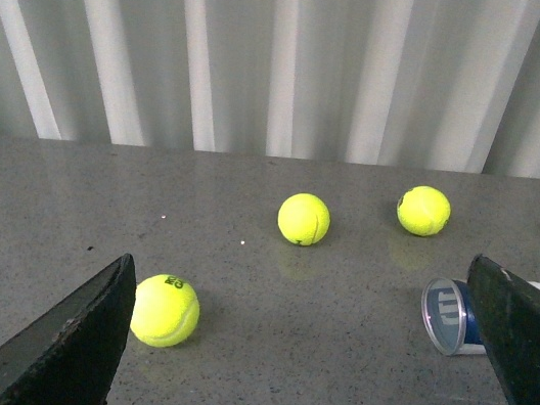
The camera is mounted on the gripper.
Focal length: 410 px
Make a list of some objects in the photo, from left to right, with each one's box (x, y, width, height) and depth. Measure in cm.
1. yellow tennis ball: [130, 274, 69, 74], 37.0 cm
2. yellow tennis ball: [278, 193, 52, 52], 50.8 cm
3. yellow tennis ball: [397, 186, 54, 50], 53.6 cm

